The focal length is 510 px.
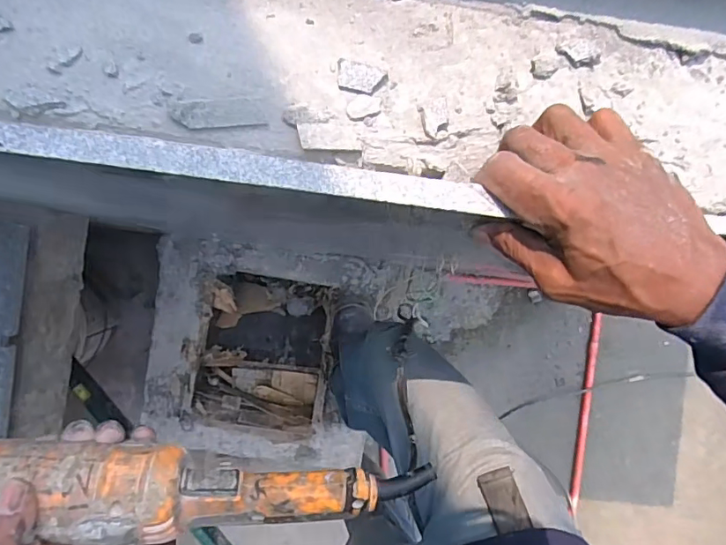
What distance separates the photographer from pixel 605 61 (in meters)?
0.36

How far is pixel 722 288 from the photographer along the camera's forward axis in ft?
0.82

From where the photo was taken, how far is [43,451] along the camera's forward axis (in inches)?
12.81

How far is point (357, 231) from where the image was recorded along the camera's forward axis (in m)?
1.11

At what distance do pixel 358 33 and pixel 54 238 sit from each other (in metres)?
0.56

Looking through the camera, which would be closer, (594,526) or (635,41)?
(635,41)

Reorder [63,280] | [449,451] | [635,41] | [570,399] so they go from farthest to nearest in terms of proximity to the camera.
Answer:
[570,399]
[63,280]
[449,451]
[635,41]

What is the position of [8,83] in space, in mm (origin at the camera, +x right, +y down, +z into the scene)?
(-233, -124, 334)

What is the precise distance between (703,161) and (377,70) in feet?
0.80

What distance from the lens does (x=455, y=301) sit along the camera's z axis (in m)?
1.45

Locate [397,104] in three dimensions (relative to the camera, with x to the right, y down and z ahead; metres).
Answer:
(0.024, -0.117, 0.355)

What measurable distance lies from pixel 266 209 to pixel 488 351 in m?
0.78

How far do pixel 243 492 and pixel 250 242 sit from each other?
0.81 meters

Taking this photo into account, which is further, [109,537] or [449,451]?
[449,451]

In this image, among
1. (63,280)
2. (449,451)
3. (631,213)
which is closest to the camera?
(631,213)

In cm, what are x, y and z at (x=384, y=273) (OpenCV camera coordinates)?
(4.8, 0.3, 112.7)

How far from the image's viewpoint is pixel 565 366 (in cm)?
147.9

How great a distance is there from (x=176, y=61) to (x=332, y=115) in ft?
0.36

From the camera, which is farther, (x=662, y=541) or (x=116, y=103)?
(x=662, y=541)

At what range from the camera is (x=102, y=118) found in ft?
1.12

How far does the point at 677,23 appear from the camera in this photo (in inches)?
14.61

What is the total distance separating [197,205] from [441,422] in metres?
0.76

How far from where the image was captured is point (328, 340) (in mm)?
1125
